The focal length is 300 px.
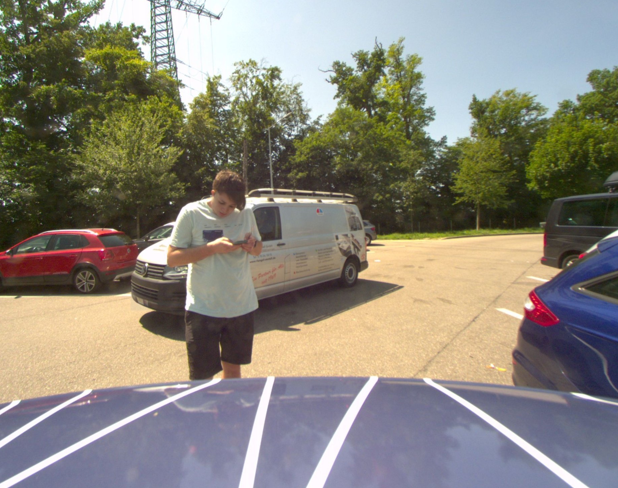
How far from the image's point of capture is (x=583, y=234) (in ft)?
23.7

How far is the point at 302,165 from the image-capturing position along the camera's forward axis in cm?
2637

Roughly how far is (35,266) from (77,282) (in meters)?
1.08

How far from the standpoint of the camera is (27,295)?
689 centimetres

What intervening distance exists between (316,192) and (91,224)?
56.8 ft

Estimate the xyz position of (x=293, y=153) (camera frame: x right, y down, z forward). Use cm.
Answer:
(-168, -886, 2947)

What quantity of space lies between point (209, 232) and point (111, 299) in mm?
6288

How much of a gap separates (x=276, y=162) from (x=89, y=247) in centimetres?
2495

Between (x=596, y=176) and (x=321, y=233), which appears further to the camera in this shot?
(x=596, y=176)

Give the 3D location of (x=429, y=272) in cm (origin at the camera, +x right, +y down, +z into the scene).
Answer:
(349, 82, 967)

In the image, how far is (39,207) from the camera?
17313mm

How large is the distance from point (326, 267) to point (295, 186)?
20.7m

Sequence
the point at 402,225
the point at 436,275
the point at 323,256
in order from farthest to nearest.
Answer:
1. the point at 402,225
2. the point at 436,275
3. the point at 323,256

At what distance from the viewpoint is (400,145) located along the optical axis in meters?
32.7

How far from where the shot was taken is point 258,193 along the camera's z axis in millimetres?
27900

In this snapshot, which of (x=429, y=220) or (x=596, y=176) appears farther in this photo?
(x=429, y=220)

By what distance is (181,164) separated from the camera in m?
22.6

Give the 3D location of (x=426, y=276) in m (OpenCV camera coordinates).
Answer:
(3.20, 0.90, 9.10)

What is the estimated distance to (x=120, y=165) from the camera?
14.6 m

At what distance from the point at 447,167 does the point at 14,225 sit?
41.4 metres

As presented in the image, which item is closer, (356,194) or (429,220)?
(356,194)

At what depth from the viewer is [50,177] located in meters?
17.5

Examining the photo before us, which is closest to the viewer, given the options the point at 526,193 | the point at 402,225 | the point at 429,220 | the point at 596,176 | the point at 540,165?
the point at 596,176
